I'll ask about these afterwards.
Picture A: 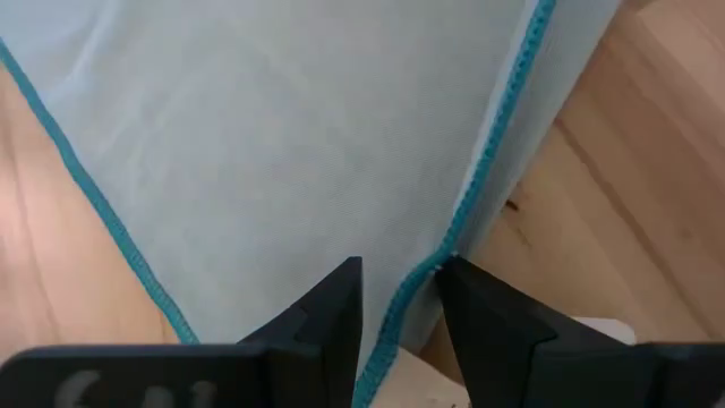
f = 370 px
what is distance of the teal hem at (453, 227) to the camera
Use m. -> Close to 0.110 metres.
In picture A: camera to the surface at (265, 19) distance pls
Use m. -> It's roughly 0.140 metres from the lens.
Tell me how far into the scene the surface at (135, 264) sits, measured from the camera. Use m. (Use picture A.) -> I'd estimate 0.146 metres.
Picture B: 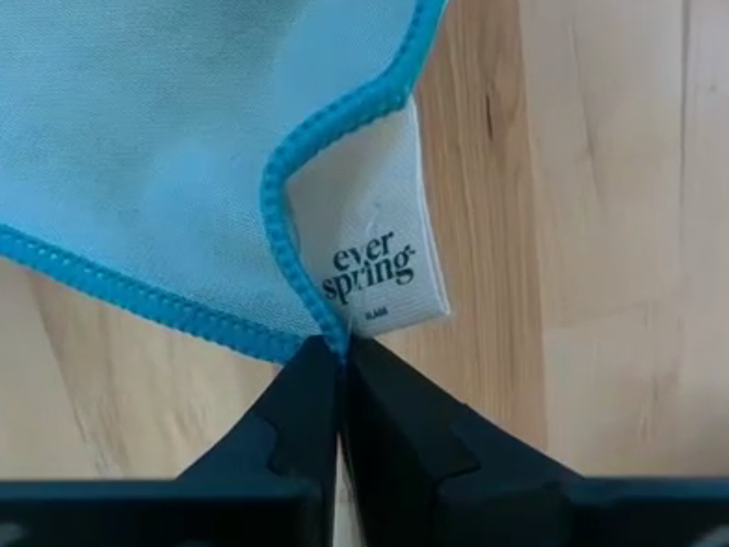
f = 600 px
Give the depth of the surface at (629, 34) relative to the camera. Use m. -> Its depth is about 0.160 metres.
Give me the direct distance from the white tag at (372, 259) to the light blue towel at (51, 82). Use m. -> My estimate is 0.083 metres.
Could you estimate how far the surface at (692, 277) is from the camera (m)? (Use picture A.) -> 0.091 metres.
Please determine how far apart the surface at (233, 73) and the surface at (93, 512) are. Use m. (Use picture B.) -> It comes to 0.119 metres.
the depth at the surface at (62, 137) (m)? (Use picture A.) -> I'd say 0.168 metres.
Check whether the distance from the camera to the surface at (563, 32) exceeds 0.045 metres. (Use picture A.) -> yes
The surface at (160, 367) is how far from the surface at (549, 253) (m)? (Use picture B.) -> Best guess: 0.110 metres.
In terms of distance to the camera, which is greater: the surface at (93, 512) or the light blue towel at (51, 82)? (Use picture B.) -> The light blue towel at (51, 82) lies farther out.
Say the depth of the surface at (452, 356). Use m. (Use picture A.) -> That's 0.106 metres.
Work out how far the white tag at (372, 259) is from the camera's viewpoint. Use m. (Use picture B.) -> Around 0.111 metres.
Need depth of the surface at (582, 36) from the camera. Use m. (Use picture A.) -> The depth is 0.105 metres.
